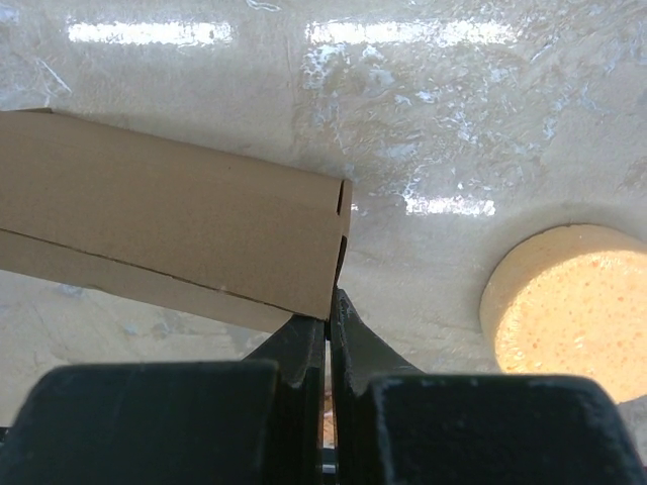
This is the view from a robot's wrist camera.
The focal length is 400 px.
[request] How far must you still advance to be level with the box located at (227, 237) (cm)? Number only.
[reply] 1.2
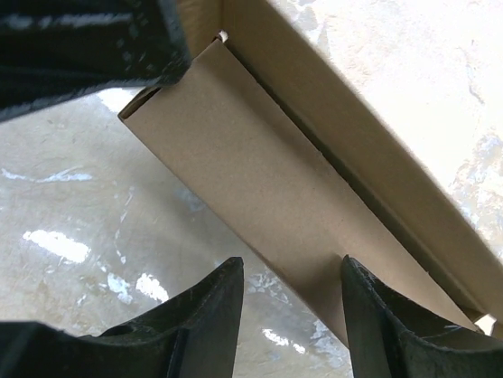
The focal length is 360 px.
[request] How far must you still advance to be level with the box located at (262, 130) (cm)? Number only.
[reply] 3.7
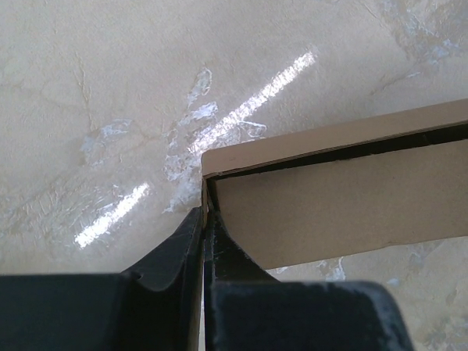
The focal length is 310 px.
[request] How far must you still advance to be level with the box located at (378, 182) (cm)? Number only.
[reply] 1.1
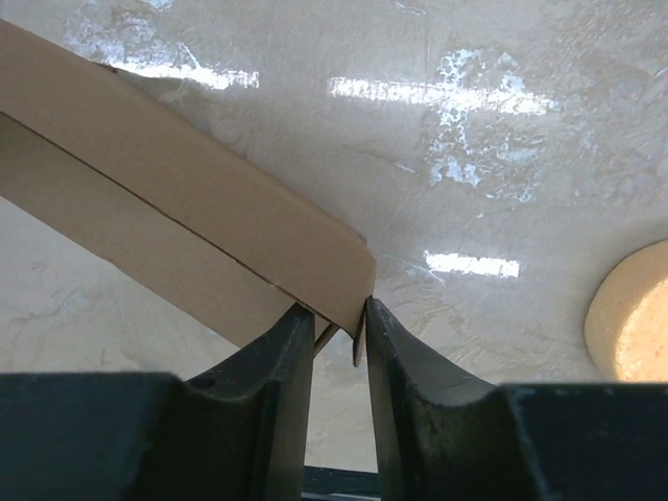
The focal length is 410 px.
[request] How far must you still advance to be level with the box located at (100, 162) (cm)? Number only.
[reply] 2.3
